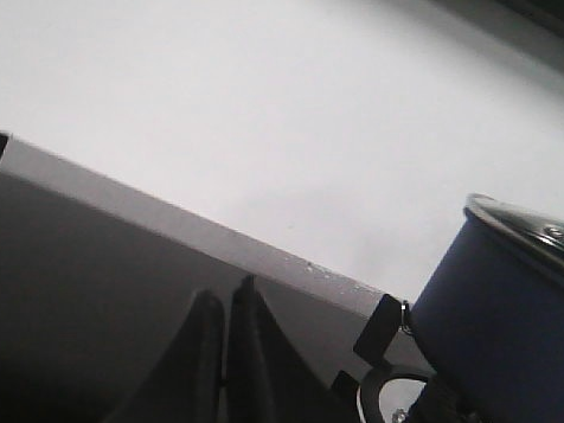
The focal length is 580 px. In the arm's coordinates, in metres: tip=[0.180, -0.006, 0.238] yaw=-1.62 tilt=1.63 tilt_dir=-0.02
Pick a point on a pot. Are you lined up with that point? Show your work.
Pot: pixel (525, 320)
Spot straight below the gripper: below the image
Gap right in the image ≈ 0.175 m
Gap up in the image ≈ 0.155 m
Image right, in the arm's axes = (cos(yaw), sin(yaw)) = (cos(-1.62), sin(-1.62)) = (-0.049, -0.999)
Image up, in the arm's axes = (-sin(yaw), cos(yaw)) = (0.999, -0.049)
Move = gap right * image right + gap up * image up = 0.175 * (-0.049, -0.999) + 0.155 * (0.999, -0.049) = (0.146, -0.182) m
Target = tip + move = (0.180, -0.006) + (0.146, -0.182) = (0.326, -0.188) m
Length of the move = sqrt(0.146^2 + (-0.182)^2) = 0.233 m
Lined up (within 0.02 m)? 0.233 >= 0.02, so no
